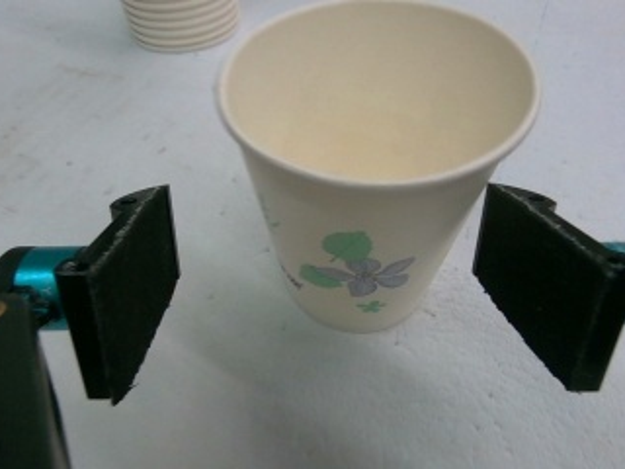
Based on this photo, what's the distance between the single paper cup seen at (368, 196) and the surface at (309, 253) (centimeters)? Round it.
Answer:
About 3 centimetres.
Depth of the surface at (241, 255) from the viewer (centimeters)? Round it.
Answer:
About 16 centimetres.
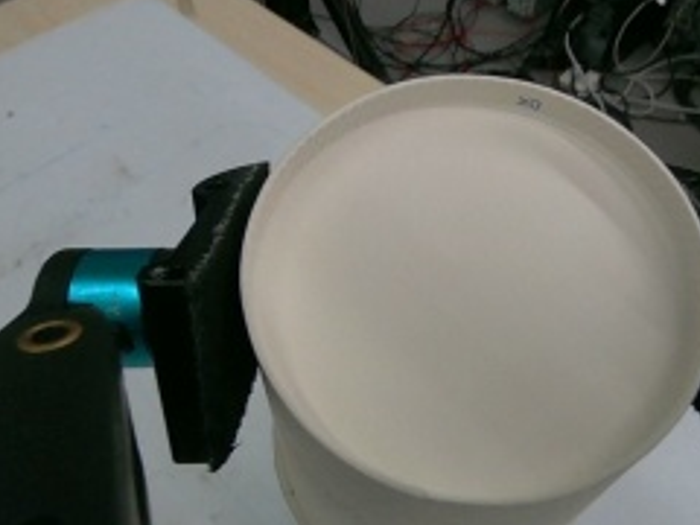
Based on this photo, what's the distance between the surface at (555, 471) and the top cup seen at (479, 319) (centimeters)? Round it.
Answer:
About 2 centimetres.
Depth of the top cup seen at (479, 319) from the viewer (centimeters)? Round it.
Answer:
About 9 centimetres.
